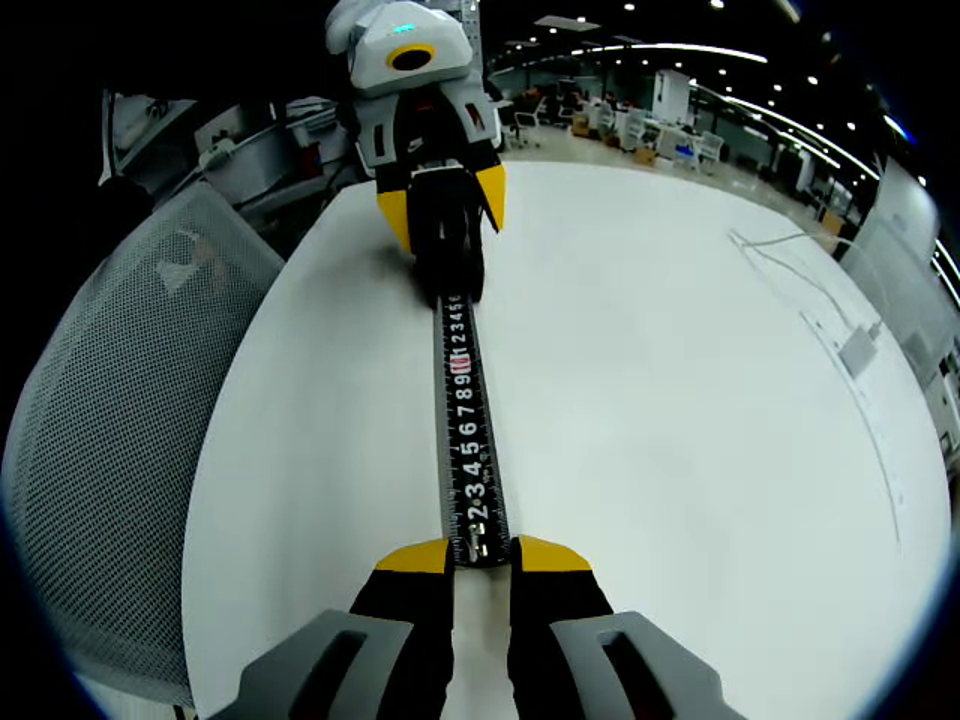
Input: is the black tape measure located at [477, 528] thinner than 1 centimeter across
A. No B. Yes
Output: A
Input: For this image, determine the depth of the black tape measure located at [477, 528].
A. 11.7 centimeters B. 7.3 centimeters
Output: A
